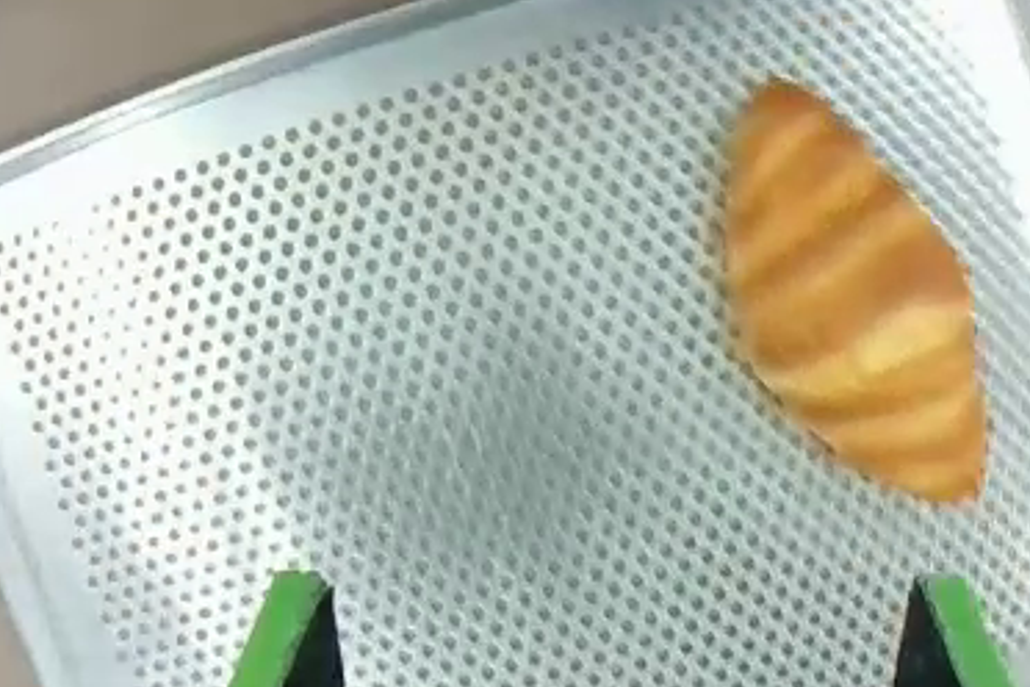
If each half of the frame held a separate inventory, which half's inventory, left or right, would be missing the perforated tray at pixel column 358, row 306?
right

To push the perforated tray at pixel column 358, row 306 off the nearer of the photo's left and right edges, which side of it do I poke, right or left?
right

